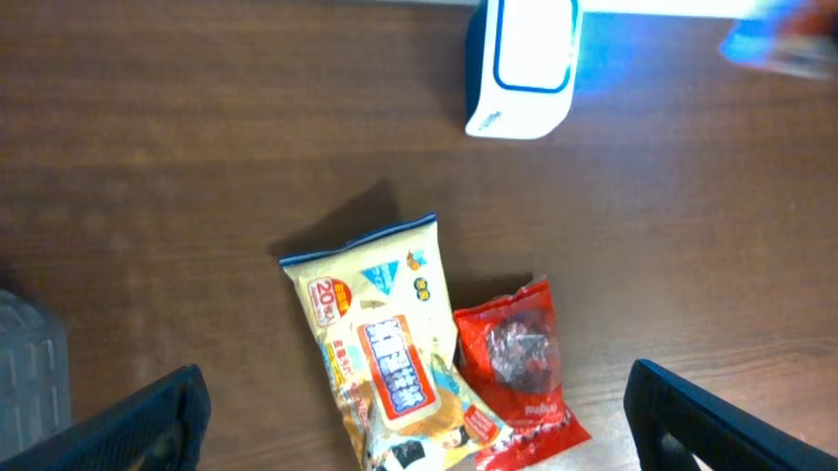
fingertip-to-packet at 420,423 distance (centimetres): 27.0
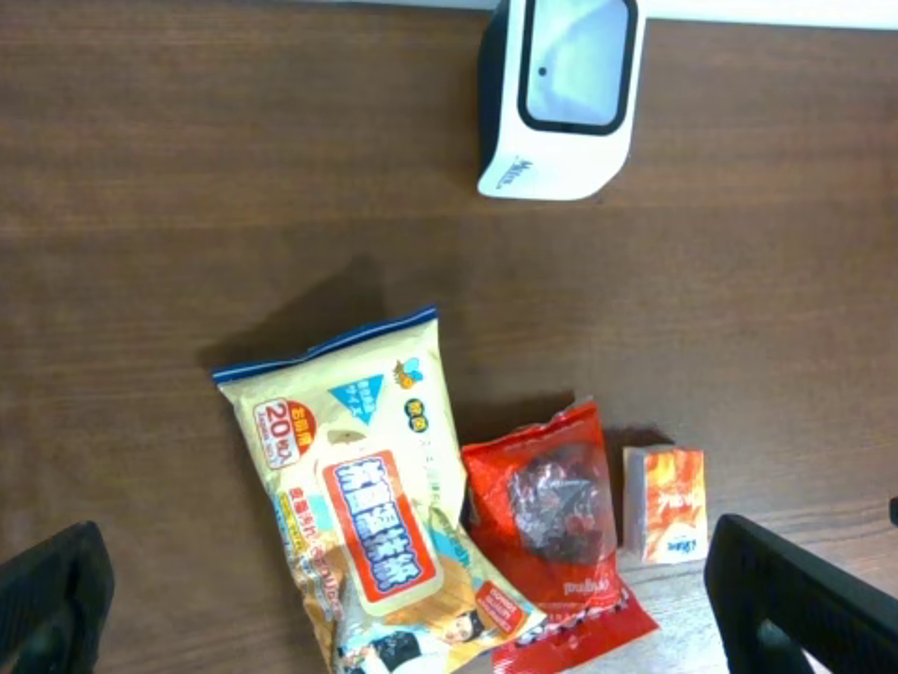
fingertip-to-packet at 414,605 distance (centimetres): 27.1
